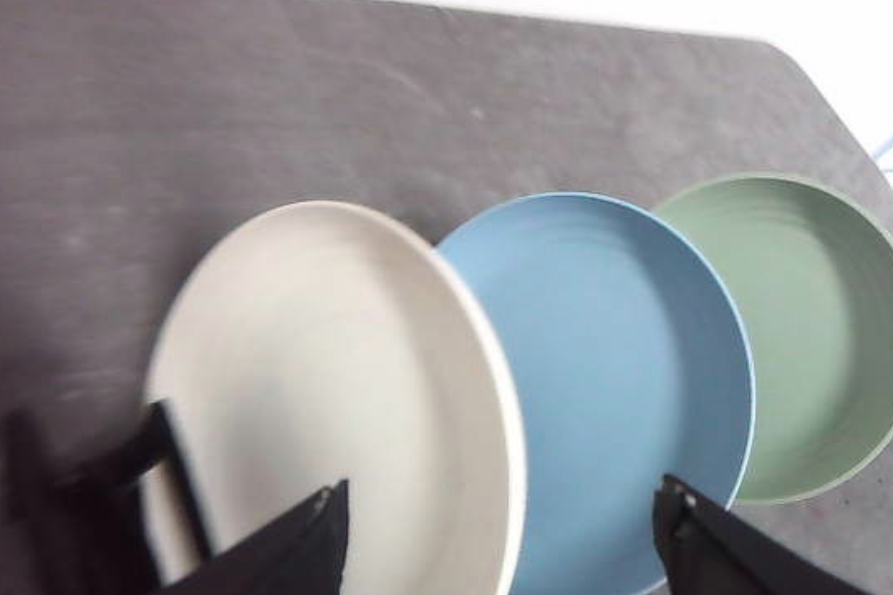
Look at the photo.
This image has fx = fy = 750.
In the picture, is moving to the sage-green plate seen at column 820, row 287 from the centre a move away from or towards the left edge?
away from
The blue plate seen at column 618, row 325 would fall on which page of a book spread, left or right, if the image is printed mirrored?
left
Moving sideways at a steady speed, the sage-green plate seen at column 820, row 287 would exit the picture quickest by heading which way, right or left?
right
